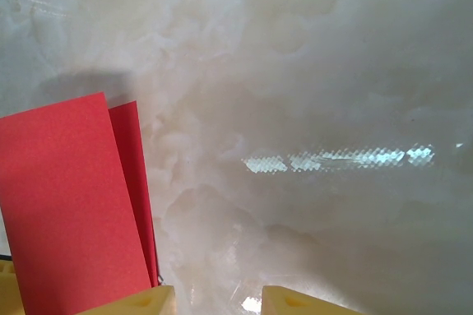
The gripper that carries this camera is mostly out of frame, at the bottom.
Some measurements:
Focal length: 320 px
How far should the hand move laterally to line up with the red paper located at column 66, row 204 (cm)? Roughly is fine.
left 7
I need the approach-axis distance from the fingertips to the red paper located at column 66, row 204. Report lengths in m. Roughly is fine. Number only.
0.05
